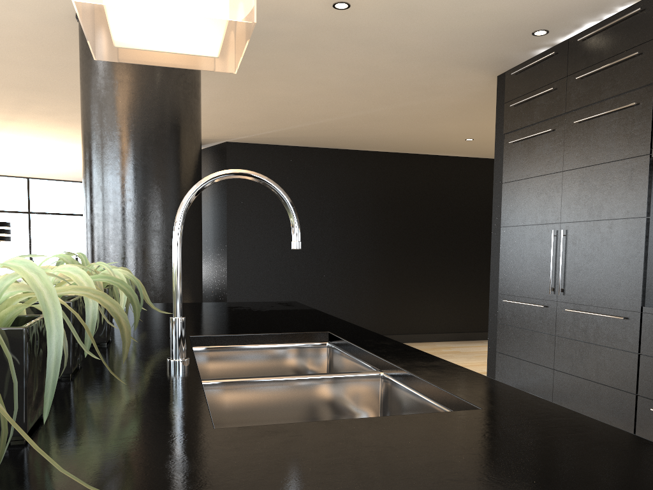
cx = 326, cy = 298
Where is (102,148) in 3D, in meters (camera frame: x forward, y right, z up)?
(3.38, -1.35, 0.90)

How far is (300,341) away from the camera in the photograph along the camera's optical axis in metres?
1.72

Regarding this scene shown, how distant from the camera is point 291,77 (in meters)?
4.61

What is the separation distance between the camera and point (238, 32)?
2196mm

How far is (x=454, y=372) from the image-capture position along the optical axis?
1167 millimetres

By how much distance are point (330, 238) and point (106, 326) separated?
6.46 m

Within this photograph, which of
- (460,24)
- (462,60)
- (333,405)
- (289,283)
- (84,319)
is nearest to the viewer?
(333,405)

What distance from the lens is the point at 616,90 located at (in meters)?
3.30

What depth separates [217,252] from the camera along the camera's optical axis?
766 cm

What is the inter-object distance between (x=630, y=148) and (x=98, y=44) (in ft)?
9.21

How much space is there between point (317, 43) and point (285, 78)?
0.84 m

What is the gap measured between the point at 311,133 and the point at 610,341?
4.51 m

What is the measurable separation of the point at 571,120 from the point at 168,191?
104 inches

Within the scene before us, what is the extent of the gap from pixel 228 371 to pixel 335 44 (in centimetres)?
296

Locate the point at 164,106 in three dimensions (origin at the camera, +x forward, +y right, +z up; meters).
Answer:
(3.54, -1.02, 1.21)

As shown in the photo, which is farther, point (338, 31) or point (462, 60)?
point (462, 60)

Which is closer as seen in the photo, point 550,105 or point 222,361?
point 222,361

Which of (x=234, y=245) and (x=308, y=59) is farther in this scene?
(x=234, y=245)

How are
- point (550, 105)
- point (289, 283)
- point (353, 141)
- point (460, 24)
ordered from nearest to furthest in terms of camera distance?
point (460, 24) < point (550, 105) < point (353, 141) < point (289, 283)

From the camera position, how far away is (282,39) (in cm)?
378

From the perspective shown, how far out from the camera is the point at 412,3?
10.6 ft

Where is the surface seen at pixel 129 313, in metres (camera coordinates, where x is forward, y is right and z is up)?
(2.18, -0.77, -0.06)

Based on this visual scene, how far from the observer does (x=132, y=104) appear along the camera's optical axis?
341 cm
